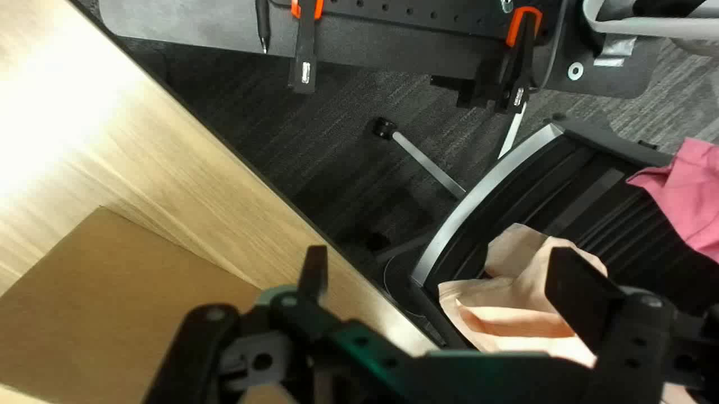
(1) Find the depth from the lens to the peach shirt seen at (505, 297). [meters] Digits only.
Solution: 0.433
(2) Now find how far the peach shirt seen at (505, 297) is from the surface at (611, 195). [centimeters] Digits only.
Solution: 34.4
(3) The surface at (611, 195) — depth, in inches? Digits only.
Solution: 25.6
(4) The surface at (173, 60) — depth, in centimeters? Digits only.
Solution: 107.3
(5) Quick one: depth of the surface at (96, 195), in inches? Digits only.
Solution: 18.5
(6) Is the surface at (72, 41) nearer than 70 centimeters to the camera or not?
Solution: yes
